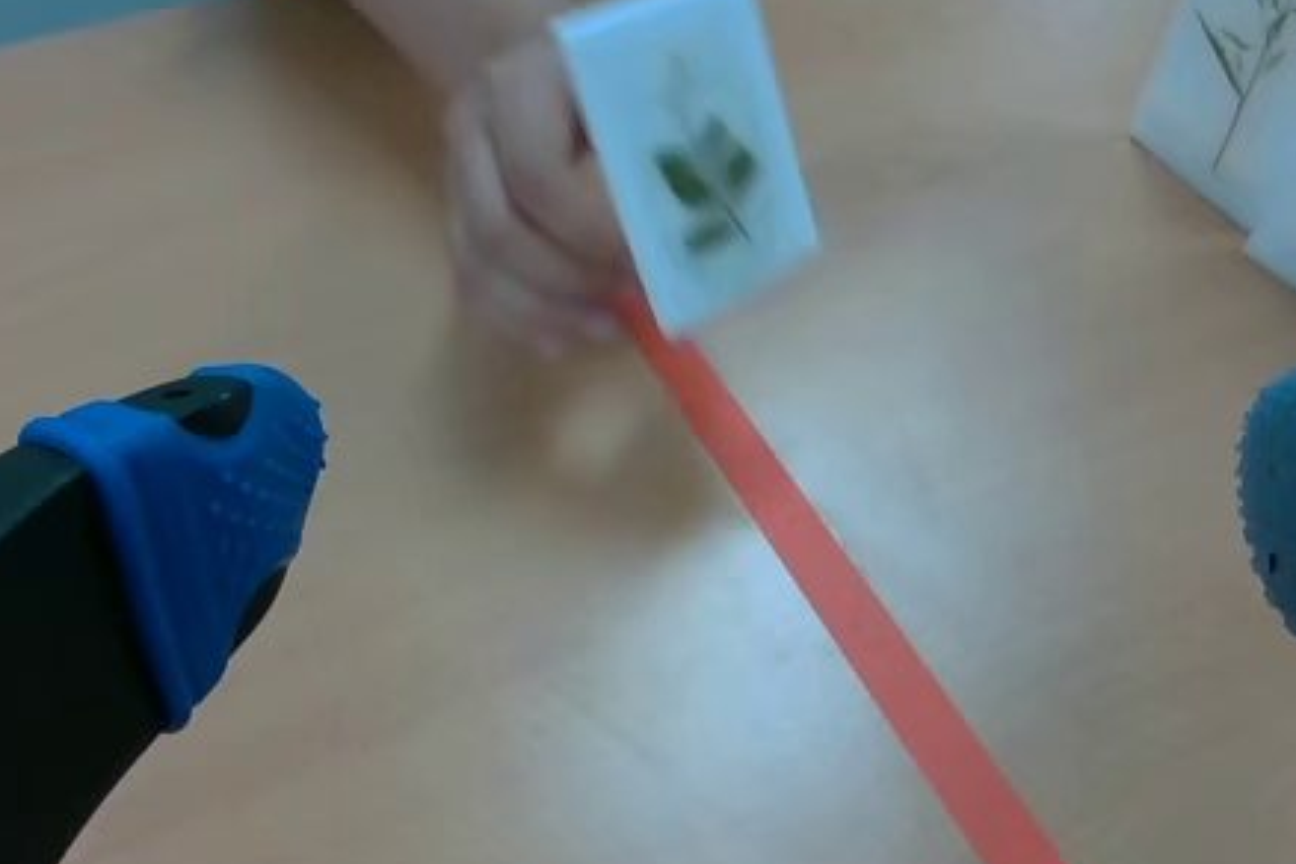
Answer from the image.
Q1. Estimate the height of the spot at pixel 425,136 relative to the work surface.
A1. 0.0 centimetres

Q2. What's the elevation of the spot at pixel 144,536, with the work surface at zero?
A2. 24.7 centimetres

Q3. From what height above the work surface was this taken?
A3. 32.2 centimetres

